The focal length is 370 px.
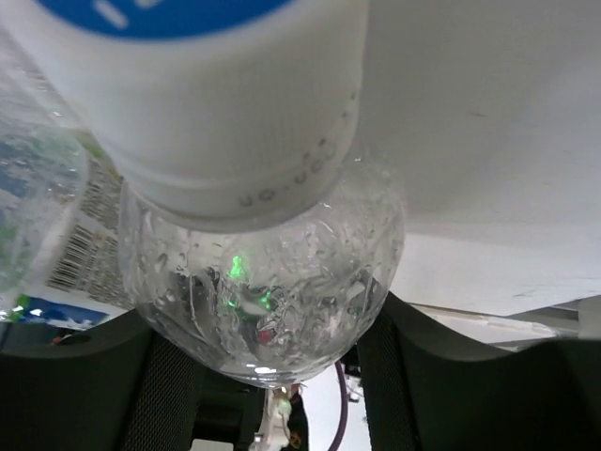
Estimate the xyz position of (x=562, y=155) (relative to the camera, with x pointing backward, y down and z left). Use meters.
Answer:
(-0.102, -0.021, -0.074)

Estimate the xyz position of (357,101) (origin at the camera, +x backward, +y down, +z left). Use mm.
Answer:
(-90, -32, -14)

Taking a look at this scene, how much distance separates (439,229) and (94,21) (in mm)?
147

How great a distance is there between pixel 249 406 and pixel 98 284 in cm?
21.6

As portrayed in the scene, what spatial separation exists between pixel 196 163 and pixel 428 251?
15.4cm

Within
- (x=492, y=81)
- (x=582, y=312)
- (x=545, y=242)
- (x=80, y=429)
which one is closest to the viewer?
(x=80, y=429)

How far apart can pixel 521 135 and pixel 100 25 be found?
0.325 feet

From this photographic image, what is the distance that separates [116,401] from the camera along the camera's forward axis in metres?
0.065

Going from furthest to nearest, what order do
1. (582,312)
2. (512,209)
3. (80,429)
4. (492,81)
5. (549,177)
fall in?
(582,312) → (512,209) → (549,177) → (492,81) → (80,429)

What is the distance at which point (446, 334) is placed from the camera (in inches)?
3.18

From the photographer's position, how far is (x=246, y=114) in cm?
6.9

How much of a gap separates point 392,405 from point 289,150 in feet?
0.198

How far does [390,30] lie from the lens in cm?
7.3

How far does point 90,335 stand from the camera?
0.078 metres

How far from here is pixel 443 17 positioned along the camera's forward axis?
69 mm

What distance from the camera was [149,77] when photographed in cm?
6.3

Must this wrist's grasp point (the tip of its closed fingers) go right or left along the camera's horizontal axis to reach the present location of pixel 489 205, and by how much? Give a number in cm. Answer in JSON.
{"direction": "right", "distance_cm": 7.7}

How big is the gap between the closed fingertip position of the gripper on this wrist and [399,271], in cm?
11.7

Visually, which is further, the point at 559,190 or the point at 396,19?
the point at 559,190

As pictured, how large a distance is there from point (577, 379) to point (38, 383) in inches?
2.46

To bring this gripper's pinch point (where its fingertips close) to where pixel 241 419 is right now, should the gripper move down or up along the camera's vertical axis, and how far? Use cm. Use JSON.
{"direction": "down", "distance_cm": 13.8}

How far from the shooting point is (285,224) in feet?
0.296

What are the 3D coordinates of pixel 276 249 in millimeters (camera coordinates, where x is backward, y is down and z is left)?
(-88, 4, 6)

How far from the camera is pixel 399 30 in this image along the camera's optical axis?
2.86 inches

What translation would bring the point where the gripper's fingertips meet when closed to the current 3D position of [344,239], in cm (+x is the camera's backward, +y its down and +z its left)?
(5.5, -1.5, -1.7)

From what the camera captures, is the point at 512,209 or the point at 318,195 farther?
the point at 512,209

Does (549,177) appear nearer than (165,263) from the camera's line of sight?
No
